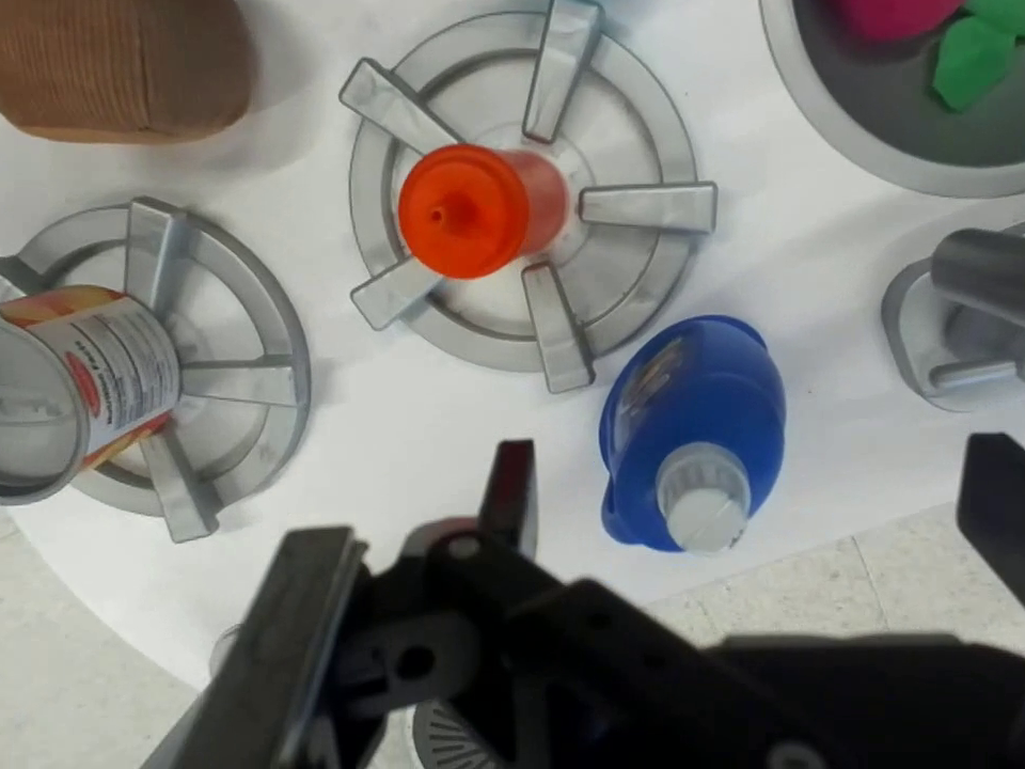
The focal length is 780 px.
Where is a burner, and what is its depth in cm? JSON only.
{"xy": [623, 206], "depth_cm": 27.8}
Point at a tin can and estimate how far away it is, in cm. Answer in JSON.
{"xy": [57, 395], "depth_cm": 25.0}
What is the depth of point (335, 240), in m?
0.30
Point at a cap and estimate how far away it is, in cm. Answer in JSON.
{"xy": [704, 497], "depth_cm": 18.8}
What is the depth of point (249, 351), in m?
0.31
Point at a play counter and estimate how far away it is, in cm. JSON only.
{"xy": [409, 427], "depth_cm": 32.2}
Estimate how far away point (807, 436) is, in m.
0.31
